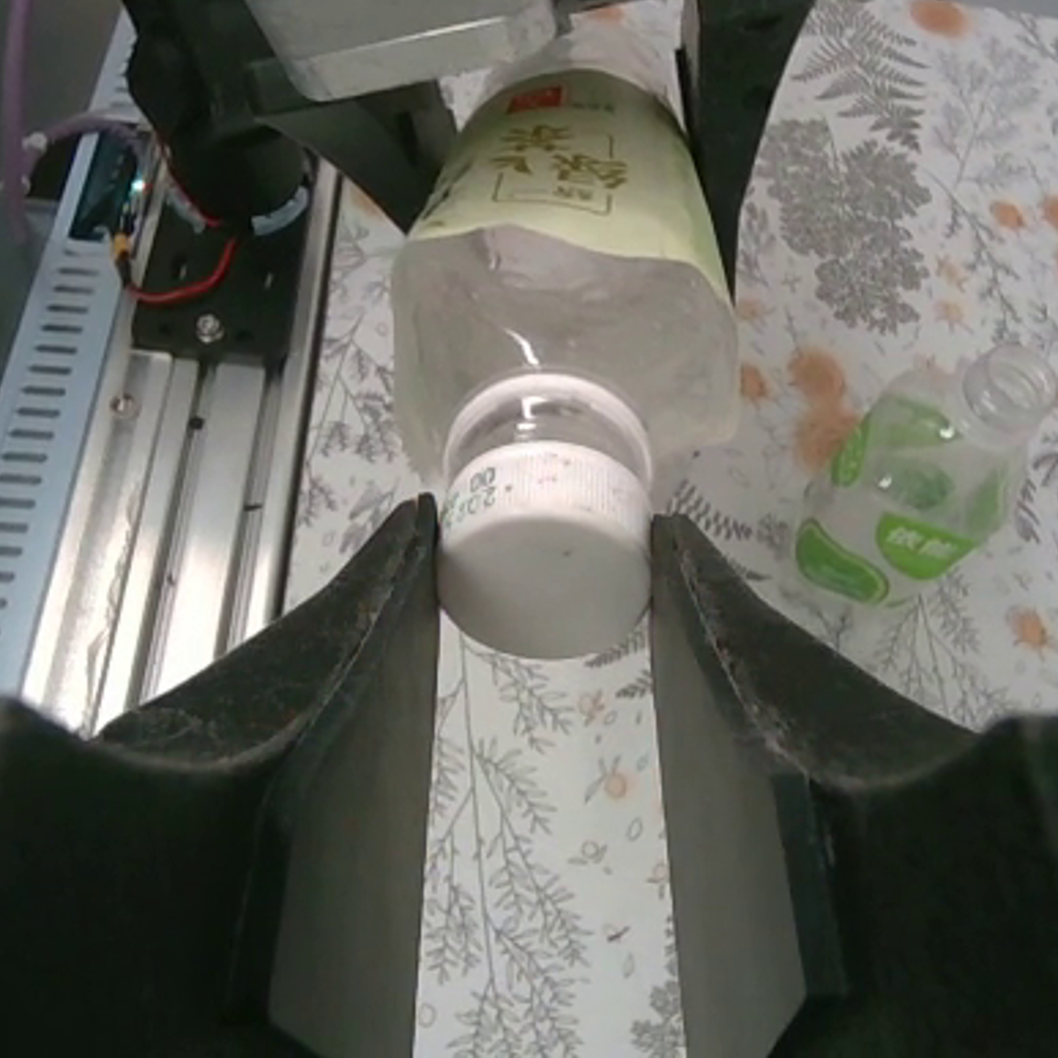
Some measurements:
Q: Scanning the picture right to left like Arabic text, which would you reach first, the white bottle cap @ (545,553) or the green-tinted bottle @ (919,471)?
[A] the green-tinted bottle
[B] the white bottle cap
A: A
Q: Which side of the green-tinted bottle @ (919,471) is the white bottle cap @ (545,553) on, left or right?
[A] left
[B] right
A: A
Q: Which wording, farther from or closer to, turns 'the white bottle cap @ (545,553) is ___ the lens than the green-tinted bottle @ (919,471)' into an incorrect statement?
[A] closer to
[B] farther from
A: B
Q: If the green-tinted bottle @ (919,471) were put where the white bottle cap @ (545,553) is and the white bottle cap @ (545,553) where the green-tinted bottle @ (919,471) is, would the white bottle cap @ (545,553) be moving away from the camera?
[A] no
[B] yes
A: B
